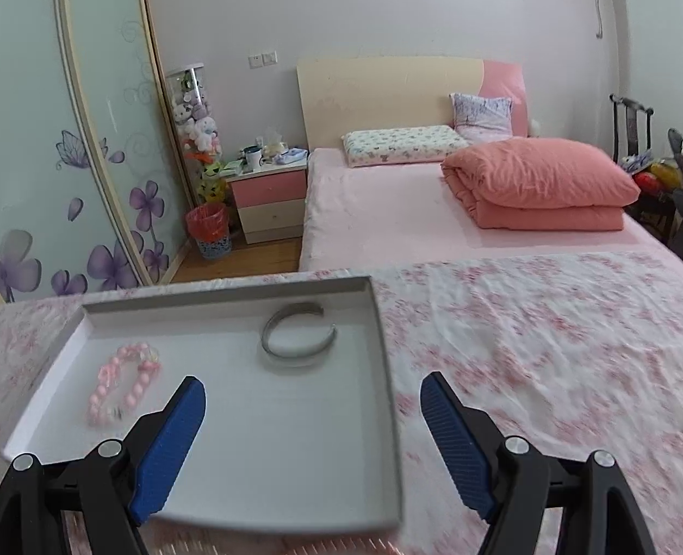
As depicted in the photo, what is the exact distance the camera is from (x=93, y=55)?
1.012 metres

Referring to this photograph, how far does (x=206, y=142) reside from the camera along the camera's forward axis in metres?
1.798

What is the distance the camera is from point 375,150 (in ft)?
5.233

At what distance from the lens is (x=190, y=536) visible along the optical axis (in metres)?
0.140

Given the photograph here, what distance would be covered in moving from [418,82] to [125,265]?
6.365ft

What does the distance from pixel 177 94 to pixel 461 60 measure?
5.776 feet

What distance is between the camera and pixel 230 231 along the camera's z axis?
2.038 meters

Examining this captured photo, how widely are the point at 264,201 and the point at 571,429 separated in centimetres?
188.5

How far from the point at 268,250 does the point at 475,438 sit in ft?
6.359

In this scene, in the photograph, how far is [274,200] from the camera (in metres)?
1.874

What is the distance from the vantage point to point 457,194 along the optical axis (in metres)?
1.237

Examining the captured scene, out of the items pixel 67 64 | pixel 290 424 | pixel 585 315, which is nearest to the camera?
pixel 290 424

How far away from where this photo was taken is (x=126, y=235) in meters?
1.388

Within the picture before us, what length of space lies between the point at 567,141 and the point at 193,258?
2.115 metres

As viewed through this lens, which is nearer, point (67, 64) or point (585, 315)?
point (585, 315)

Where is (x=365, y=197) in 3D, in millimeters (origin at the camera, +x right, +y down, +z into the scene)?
(99, -321, 1316)

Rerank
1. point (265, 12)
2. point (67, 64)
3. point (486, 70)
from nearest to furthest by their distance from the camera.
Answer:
1. point (67, 64)
2. point (265, 12)
3. point (486, 70)

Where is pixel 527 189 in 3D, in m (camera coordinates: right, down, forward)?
(0.583, -0.276, 0.908)

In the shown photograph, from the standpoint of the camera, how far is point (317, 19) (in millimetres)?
1583

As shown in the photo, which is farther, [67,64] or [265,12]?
[265,12]

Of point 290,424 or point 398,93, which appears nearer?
point 290,424

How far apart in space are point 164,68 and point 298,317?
7.346 ft

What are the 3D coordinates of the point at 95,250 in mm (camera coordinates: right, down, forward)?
(-1069, -131, 1178)
